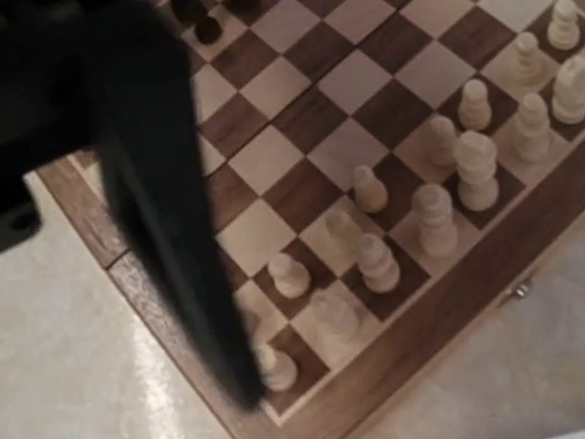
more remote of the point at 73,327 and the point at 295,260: the point at 73,327
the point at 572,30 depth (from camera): 336 millimeters
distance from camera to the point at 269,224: 350 millimeters
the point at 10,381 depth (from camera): 383 millimeters
